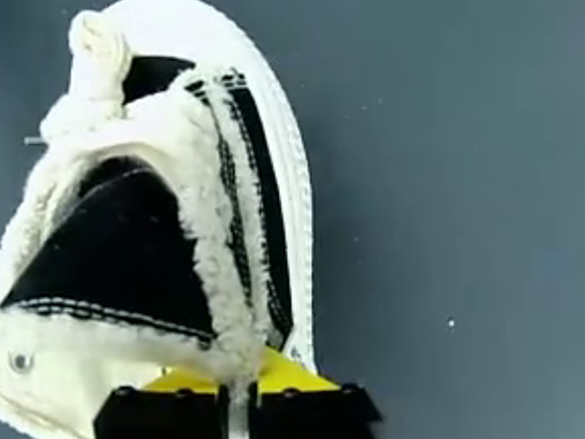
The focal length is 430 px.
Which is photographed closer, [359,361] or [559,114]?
[359,361]

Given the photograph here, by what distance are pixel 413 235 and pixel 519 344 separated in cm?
10.9

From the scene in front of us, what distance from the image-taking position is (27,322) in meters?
0.074

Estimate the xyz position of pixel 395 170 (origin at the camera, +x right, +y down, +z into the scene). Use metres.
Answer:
(0.056, -0.025, 0.224)

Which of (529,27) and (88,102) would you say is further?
(529,27)

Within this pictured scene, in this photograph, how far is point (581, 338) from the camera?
0.247m

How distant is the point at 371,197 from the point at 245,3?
126 millimetres

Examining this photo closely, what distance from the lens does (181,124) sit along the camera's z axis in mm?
119

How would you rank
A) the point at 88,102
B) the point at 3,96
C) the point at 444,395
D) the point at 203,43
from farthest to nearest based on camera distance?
1. the point at 444,395
2. the point at 3,96
3. the point at 203,43
4. the point at 88,102

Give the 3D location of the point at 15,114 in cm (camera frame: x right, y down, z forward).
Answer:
(-15.3, -5.7, 19.4)

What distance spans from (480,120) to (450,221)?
64mm

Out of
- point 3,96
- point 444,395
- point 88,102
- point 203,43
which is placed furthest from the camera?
point 444,395

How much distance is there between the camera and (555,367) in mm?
243

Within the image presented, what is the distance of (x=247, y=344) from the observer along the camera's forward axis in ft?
0.301

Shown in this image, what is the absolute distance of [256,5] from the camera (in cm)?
21.3

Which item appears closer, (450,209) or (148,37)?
(148,37)

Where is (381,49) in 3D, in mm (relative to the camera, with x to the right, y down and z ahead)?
(52, -94, 223)

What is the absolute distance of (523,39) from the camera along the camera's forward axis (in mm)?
239

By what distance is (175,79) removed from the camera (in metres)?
0.136

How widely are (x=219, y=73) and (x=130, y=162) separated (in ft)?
0.158

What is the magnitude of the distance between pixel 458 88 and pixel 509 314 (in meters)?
0.139

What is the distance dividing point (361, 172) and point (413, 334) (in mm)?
94

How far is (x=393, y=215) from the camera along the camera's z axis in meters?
0.224
